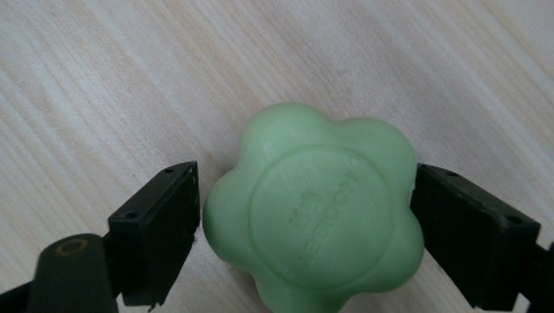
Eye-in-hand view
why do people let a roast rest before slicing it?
resting helps the meat hold on to its juices when it's cut.
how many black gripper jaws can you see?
two of them
Estimate the distance that separates the green flower-shaped soap at (314,211) and the spot at (491,112).
88 mm
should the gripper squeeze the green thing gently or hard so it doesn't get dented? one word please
gently
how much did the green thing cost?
i can't tell its price from the photo.
